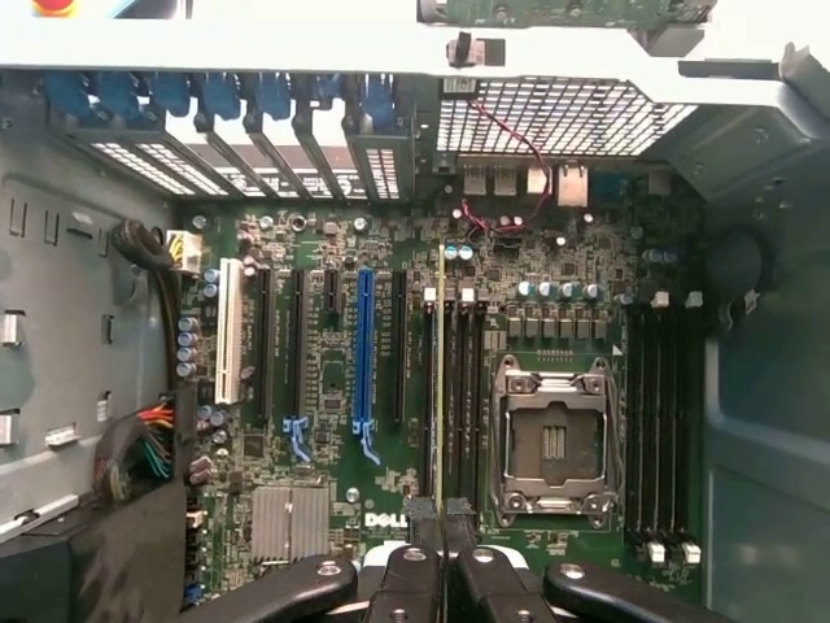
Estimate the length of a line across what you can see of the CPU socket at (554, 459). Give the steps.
True size ≈ 8.4 cm
Opposite edges: (553, 513), (557, 373)
Apparent size = √((557 - 553)² + (513 - 373)²) = 140 px
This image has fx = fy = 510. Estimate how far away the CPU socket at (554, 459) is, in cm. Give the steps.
Depth = focal length × true size / apparent size = 510 × 8.4 / 140 = 30.6 cm
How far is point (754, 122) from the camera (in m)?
0.201
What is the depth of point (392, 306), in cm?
31.0
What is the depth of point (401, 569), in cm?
10.3
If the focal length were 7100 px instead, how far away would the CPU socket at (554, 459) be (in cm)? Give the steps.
Depth = focal length × true size / apparent size = 7100 × 8.4 / 140 = 426.0 cm
